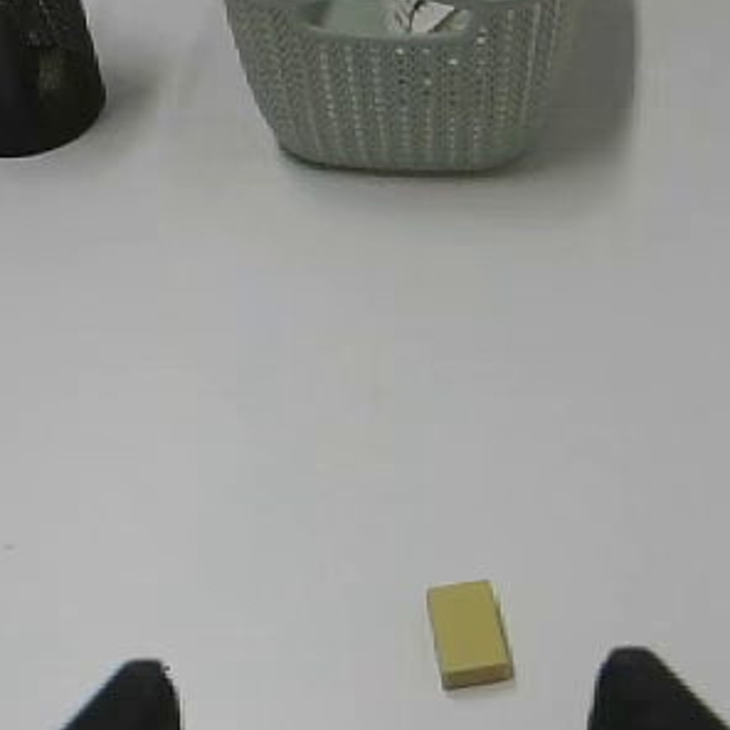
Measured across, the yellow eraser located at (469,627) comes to 2.1 cm.
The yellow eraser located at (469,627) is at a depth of 37.3 cm.
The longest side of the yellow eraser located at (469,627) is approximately 3.2 cm.
